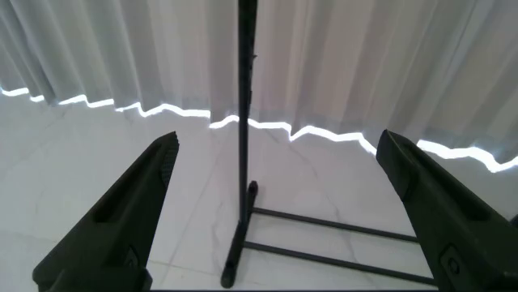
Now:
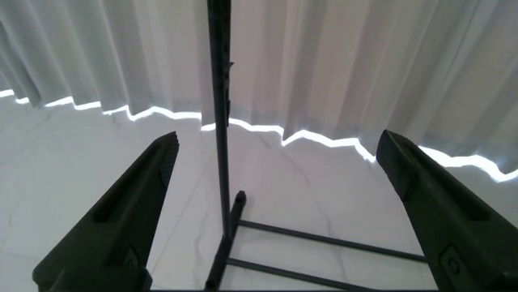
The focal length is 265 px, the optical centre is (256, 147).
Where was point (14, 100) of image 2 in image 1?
[29, 98]
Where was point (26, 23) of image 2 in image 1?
[44, 23]
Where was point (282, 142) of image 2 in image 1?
[290, 137]
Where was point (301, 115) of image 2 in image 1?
[307, 112]
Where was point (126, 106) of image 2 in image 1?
[138, 103]
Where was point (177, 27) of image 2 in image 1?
[190, 26]
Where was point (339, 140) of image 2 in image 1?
[344, 135]
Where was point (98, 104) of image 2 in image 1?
[111, 101]
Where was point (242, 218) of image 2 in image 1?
[255, 206]
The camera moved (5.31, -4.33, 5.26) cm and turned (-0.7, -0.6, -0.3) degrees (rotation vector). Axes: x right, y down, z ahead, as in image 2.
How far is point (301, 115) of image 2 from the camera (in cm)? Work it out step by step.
In image 1: (307, 112)
Lens distortion: small
With the camera's turn undone = (307, 112) rotated by (0.7, 0.6, 0.3) degrees = (310, 109)
Parallax in x = 310 - 301 = 9 px, too small to triangulate
Estimated depth ≈ 123.6 cm
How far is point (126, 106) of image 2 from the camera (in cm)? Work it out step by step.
In image 1: (138, 103)
Lens distortion: small
With the camera's turn undone = (138, 103) rotated by (0.7, 0.6, 0.3) degrees = (141, 99)
Parallax in x = 141 - 126 = 15 px
Pixels from centre = 141 - 256 = -115 px
Depth = (focal length × move right - pixels from centre × move ahead) / parallax = (265 × 5.31 - (-115) × 5.26) / 15 = (1407.15 - (-604.9)) / 15 = 2012.05 / 15 = 134.1 cm
